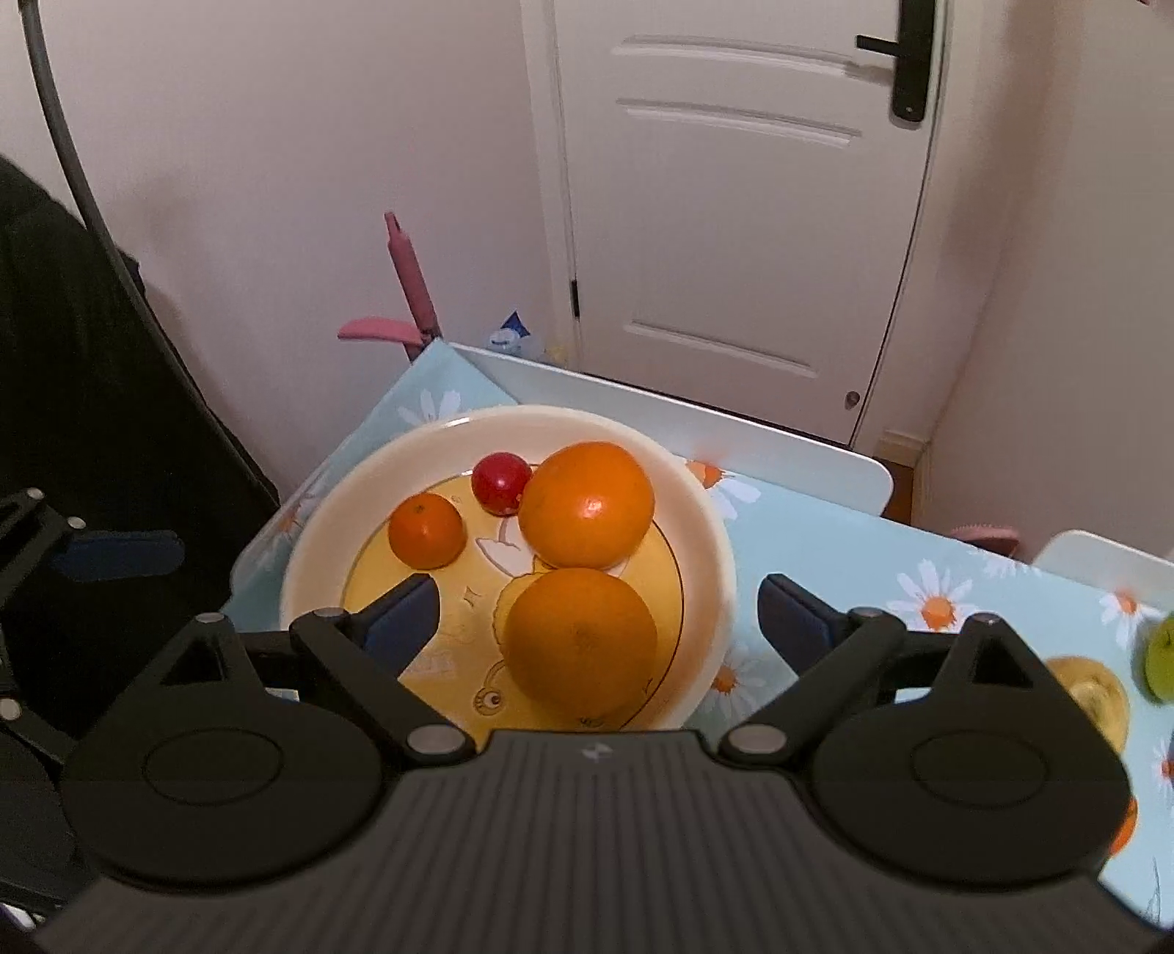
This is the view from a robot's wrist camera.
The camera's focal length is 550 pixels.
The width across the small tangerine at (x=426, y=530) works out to 4 centimeters.
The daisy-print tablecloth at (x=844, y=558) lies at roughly 25 centimeters from the camera.
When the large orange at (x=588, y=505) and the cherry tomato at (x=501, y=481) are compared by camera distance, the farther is the cherry tomato.
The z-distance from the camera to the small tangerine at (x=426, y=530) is 24 centimeters.
